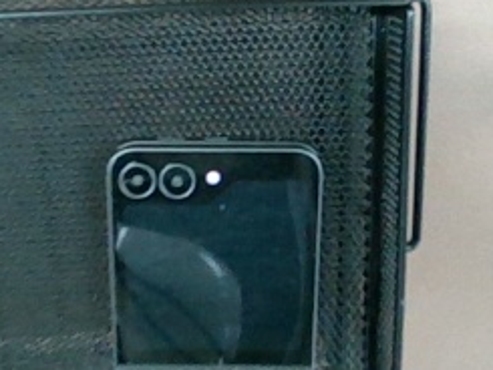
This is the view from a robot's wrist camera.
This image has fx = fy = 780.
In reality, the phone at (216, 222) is 7cm wide.
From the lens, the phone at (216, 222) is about 27cm away.
